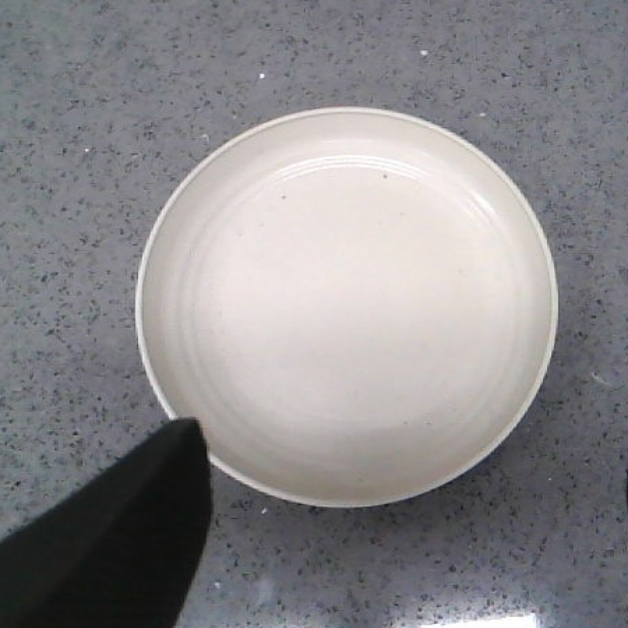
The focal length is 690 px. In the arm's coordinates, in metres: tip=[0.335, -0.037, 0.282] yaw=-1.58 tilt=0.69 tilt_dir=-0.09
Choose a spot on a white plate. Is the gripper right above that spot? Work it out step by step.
White plate: pixel (348, 295)
Spot straight below the gripper: (381, 486)
Gap right in the picture ≈ -0.018 m
Gap up in the picture ≈ 0.093 m
Picture right, in the arm's axes = (cos(yaw), sin(yaw)) = (cos(-1.58), sin(-1.58)) = (-0.009, -1.000)
Picture up, in the arm's axes = (-sin(yaw), cos(yaw)) = (1.000, -0.009)
Move = gap right * picture right + gap up * picture up = -0.018 * (-0.009, -1.000) + 0.093 * (1.000, -0.009) = (0.093, 0.017) m
Target = tip + move = (0.335, -0.037) + (0.093, 0.017) = (0.428, -0.020) m
Length of the move = sqrt(0.093^2 + 0.017^2) = 0.095 m
Lined up (within 0.02 m)? 0.095 >= 0.02, so no
